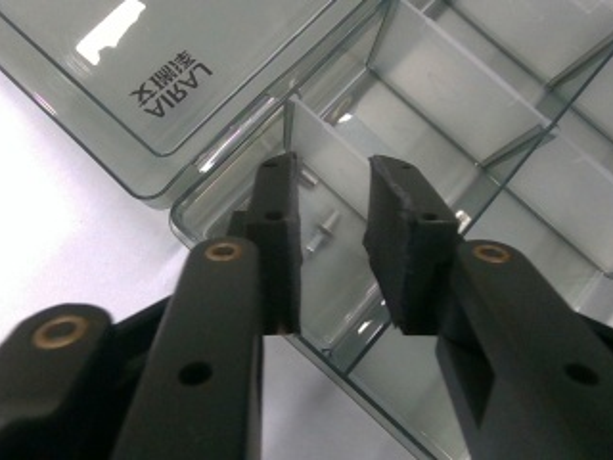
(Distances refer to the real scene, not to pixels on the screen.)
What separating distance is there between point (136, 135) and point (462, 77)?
10.9cm

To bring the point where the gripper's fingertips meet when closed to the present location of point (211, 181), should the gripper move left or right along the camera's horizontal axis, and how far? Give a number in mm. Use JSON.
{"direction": "left", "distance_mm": 40}

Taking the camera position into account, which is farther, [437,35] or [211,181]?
[211,181]

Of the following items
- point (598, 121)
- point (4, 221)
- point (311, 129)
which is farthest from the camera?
point (598, 121)

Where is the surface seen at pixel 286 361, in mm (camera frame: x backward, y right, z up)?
(-147, -7, -46)

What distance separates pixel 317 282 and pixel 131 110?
0.287 feet

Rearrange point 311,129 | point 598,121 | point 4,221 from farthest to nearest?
point 598,121 → point 4,221 → point 311,129

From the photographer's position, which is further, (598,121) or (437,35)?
(598,121)

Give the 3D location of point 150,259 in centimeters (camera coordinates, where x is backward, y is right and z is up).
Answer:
(-14.9, -5.6, -1.1)

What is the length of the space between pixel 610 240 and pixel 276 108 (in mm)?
124

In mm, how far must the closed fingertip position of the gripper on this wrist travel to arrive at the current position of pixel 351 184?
35

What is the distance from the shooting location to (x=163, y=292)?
0.148m

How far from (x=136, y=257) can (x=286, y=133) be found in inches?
2.72

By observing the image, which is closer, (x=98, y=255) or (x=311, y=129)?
(x=311, y=129)

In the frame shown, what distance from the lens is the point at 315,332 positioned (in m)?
0.149

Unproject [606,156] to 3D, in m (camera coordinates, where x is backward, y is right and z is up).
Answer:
(-0.171, 0.125, 0.031)

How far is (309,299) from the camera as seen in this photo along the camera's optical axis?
5.93 inches

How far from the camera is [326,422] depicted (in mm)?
145

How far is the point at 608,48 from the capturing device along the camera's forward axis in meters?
0.143

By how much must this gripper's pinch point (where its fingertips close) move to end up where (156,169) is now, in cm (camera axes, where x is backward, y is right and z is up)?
(-2.7, -5.4, 1.5)

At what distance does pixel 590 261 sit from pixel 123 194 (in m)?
0.181

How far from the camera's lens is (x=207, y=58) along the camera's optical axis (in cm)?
14.6

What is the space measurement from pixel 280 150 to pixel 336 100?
1.21 inches

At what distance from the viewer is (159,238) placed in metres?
0.151

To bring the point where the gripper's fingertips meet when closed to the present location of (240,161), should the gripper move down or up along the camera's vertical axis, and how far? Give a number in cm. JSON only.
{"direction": "up", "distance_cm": 2.1}

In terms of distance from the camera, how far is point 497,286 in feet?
0.218

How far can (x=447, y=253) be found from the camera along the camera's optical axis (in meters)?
0.080
